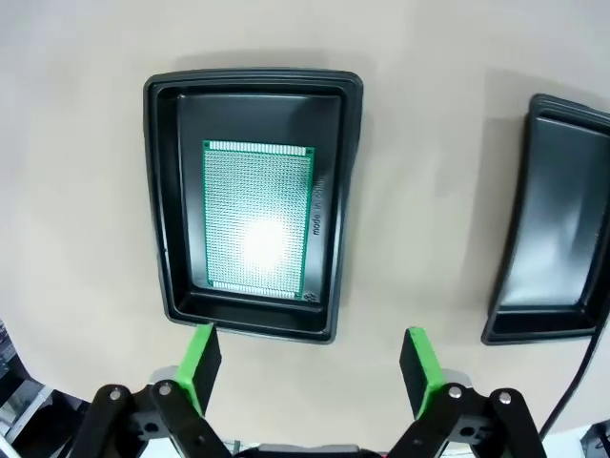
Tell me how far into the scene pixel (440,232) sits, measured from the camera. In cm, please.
23.7
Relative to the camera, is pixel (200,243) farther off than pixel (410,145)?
Yes
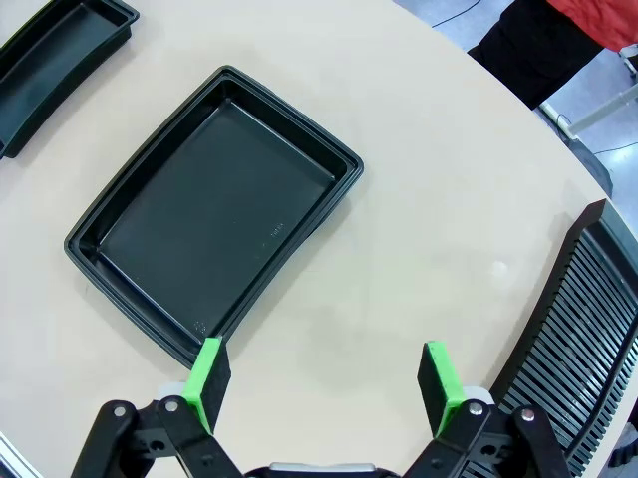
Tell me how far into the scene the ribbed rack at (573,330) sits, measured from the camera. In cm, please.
27.6
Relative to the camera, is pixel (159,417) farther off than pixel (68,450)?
No
